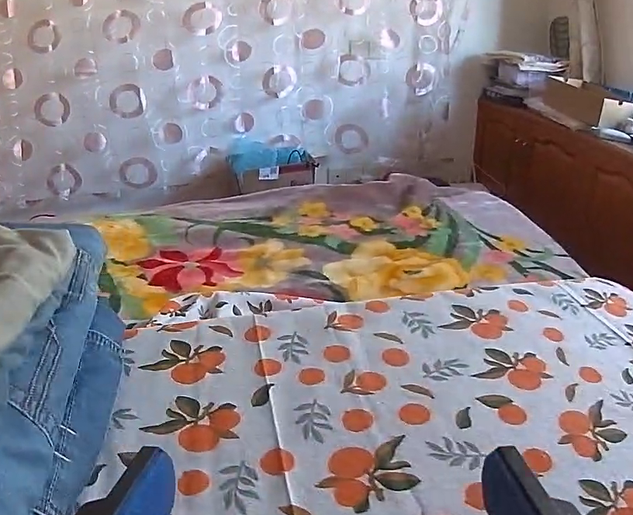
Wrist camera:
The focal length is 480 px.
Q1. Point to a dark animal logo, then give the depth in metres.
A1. can't see any dark animal logo

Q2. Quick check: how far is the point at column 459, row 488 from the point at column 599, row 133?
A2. 1.69 m

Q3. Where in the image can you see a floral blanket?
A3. column 309, row 255

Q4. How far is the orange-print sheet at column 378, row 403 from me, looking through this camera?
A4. 0.31 m

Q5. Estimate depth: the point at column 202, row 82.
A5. 1.82 m

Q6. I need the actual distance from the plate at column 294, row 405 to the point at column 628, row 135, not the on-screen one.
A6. no plate in view

